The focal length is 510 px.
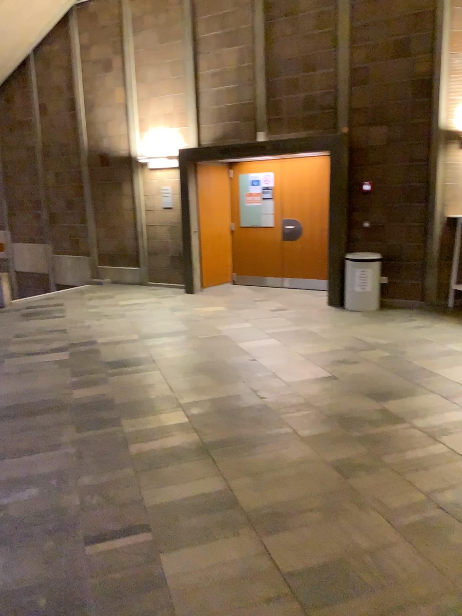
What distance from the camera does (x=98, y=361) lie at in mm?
4805

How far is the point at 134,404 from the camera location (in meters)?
3.81

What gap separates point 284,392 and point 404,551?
1850 millimetres

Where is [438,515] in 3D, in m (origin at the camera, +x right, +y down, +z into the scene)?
(0.99, 1.02, 2.43)

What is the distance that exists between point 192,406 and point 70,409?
0.90 m

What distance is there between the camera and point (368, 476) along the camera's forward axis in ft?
9.05

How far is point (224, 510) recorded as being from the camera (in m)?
2.50

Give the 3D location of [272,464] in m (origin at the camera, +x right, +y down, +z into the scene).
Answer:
(0.24, 0.93, 2.92)

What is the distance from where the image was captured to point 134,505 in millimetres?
2561

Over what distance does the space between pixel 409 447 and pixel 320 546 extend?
1.08 metres

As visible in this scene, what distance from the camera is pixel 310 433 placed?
3283 mm

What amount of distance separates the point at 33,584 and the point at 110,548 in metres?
0.33

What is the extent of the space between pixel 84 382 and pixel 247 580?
102 inches

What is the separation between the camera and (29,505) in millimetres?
2596

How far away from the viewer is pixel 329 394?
12.8 feet

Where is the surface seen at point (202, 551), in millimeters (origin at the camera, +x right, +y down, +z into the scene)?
(-121, 1084, 2219)

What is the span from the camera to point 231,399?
3.86 meters
